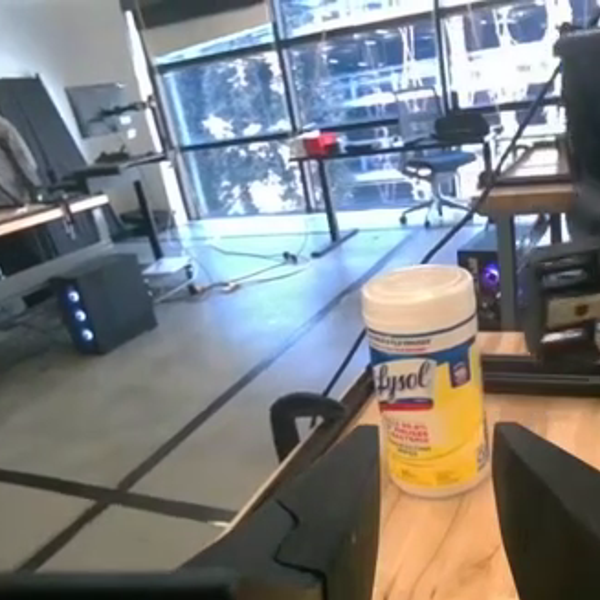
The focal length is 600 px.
**open gripper how much for the white cap? Roughly is fine.**
Approximately 99 mm

